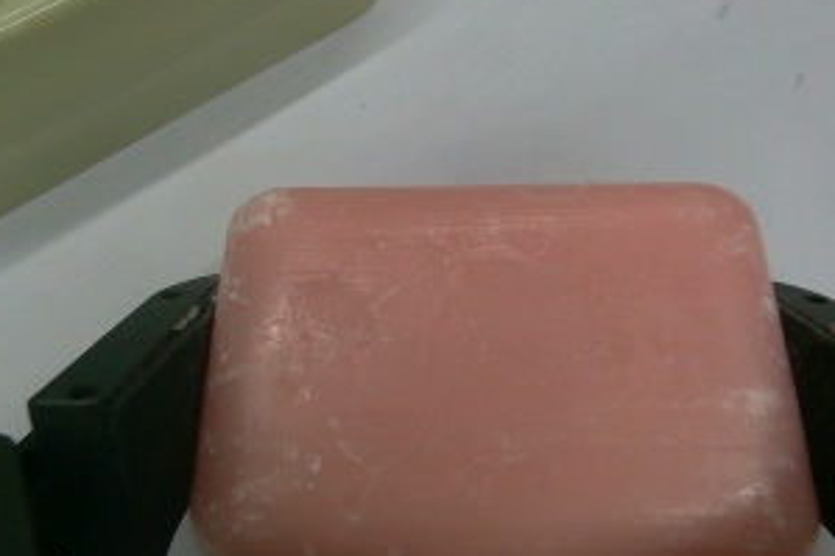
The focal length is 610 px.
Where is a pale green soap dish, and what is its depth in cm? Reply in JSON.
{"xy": [23, 48], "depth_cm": 9.9}
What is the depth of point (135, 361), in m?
0.067
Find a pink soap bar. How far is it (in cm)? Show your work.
Location: (501, 398)
Opposite edges: (210, 381), (788, 381)
Size in the image = 788 - 210 = 578 px
Actual size ~ 6.8 cm
Depth = focal length * actual size / size in the image = 610 * 6.8 / 578 = 7.2 cm
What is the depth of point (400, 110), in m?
0.126
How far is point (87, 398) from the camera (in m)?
0.064
